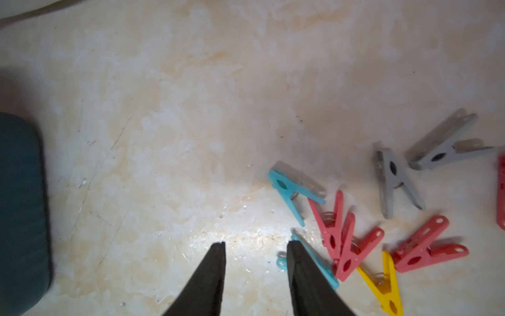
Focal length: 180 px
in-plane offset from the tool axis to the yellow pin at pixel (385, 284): Right 11 cm / down 8 cm.
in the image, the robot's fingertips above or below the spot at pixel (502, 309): Above.
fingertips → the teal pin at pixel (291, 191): 8 cm.
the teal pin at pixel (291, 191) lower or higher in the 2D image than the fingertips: Higher.
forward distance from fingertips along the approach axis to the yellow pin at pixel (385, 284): 3 cm.
